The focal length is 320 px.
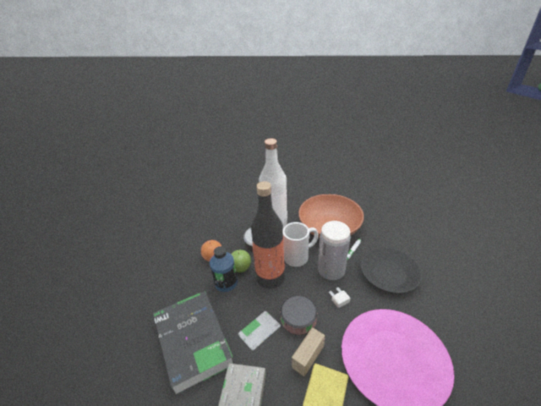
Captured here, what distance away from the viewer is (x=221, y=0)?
97.69 inches

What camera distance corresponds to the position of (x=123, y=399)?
0.638 meters

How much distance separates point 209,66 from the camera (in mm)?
2502

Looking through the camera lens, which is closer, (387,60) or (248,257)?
(248,257)

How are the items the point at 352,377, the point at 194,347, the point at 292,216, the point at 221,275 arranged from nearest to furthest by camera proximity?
the point at 352,377, the point at 194,347, the point at 221,275, the point at 292,216

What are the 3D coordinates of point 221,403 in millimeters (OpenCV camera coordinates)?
(-93, 376, 600)

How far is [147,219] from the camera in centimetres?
107.4

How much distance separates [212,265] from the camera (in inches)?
30.86

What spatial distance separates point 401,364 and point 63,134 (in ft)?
5.829

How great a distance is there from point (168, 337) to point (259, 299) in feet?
0.748

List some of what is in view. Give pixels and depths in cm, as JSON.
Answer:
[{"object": "card", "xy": [259, 330], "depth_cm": 74.1}, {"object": "jar", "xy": [333, 249], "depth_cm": 76.8}, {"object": "bottle", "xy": [267, 240], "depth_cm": 72.2}]

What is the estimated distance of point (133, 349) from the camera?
0.719m

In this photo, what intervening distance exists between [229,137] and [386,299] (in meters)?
1.034

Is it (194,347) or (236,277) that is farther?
(236,277)

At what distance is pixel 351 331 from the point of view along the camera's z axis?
71.4cm

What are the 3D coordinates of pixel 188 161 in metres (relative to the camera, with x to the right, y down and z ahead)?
(-0.350, -0.174, 1.361)

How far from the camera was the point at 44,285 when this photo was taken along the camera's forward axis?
2.869 ft

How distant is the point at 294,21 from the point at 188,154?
1.693m
